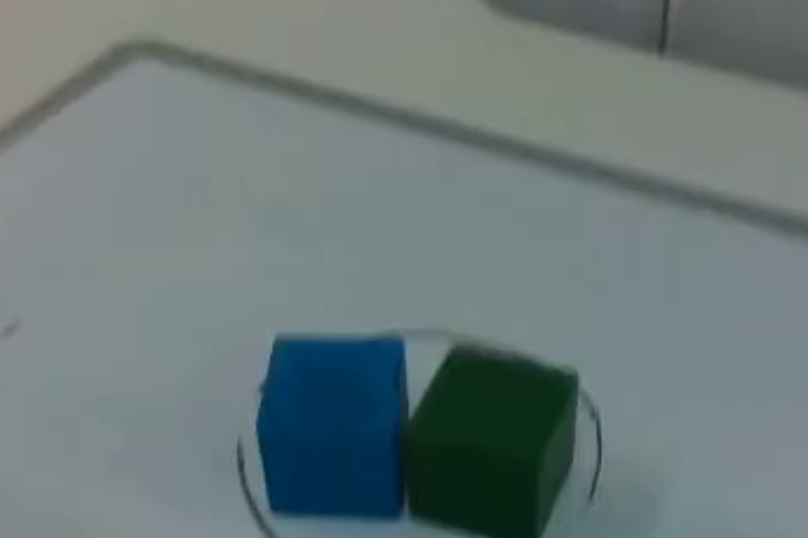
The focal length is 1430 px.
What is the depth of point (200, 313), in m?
0.624
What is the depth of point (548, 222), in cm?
66.6
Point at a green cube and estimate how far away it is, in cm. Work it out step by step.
Location: (489, 440)
Edge pixels: (466, 529), (514, 357)
Apparent size = sqrt((514 - 466)^2 + (529 - 357)^2) = 179 px
Physical size ≈ 6.4 cm
Depth = focal length * physical size / apparent size = 1430 * 6.4 / 179 = 51.1 cm
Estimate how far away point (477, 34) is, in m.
0.810
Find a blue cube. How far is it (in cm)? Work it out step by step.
Location: (334, 407)
Edge pixels: (329, 516), (334, 338)
Apparent size = sqrt((334 - 329)^2 + (516 - 338)^2) = 178 px
Physical size ≈ 6.5 cm
Depth = focal length * physical size / apparent size = 1430 * 6.5 / 178 = 52.2 cm
